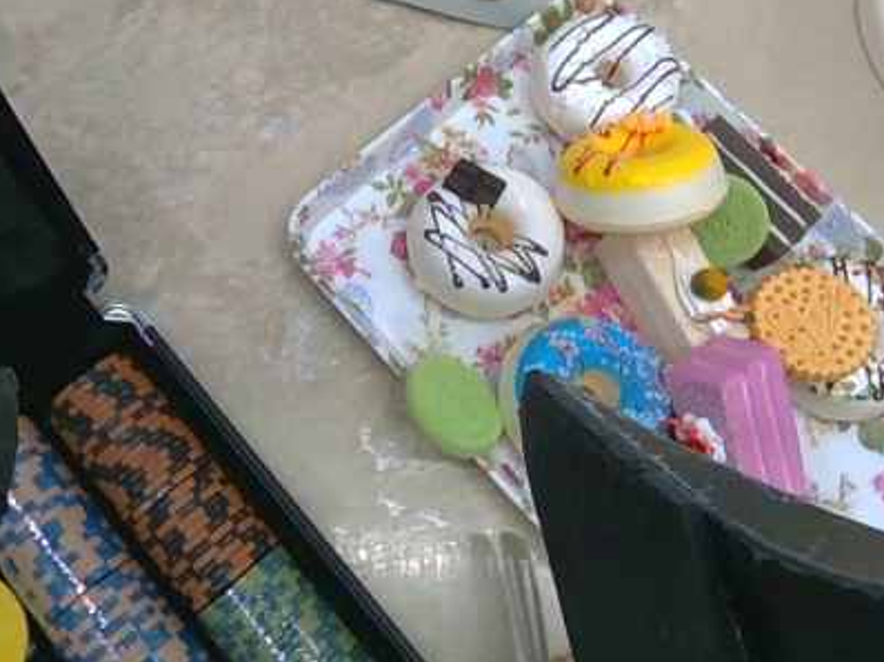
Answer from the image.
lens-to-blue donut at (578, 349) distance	34.5 cm
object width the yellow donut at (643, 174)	6.6 cm
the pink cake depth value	31.7 cm
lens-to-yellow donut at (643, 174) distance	33.8 cm
